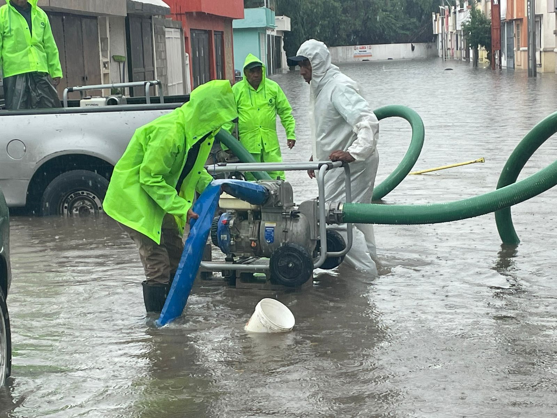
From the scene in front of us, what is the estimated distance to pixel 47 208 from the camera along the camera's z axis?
9.14 meters

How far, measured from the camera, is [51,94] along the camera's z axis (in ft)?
32.5

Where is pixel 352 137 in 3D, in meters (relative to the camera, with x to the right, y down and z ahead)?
(0.56, -0.54, 6.81)

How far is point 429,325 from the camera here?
538 cm

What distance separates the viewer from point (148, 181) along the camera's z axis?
5207 mm

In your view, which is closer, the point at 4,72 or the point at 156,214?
the point at 156,214

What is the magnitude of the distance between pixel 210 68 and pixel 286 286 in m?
27.4

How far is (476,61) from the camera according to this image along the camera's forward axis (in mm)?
62562

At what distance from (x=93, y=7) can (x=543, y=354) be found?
1346cm

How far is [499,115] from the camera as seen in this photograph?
64.7ft

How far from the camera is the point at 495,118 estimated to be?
19203mm

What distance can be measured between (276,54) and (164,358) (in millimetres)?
61877

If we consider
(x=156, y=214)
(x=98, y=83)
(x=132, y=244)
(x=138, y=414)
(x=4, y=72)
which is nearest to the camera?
(x=138, y=414)

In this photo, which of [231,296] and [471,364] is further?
[231,296]

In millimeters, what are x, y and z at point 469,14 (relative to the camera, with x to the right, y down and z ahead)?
(15606, -15919, 72875)

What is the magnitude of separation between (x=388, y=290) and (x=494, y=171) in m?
5.70

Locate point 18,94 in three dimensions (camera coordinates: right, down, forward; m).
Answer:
(-2.83, -1.25, 9.72)

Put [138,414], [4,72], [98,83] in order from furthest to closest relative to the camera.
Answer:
[98,83], [4,72], [138,414]

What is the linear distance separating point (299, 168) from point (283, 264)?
0.71 m

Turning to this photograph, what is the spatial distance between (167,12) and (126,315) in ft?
58.0

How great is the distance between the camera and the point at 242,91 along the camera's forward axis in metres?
9.13

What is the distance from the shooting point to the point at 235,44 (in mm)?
53594
